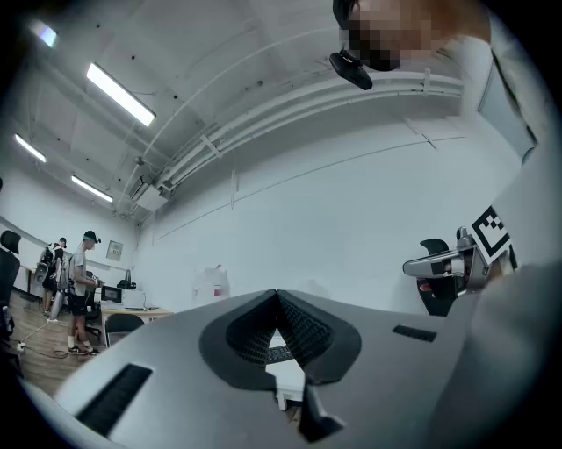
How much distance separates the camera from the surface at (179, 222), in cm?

215.9 cm

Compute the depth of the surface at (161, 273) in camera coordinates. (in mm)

1913 mm

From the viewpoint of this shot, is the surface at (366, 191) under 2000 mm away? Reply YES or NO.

YES

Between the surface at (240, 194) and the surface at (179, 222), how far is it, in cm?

150.5 cm

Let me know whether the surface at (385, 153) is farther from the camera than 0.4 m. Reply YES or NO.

YES

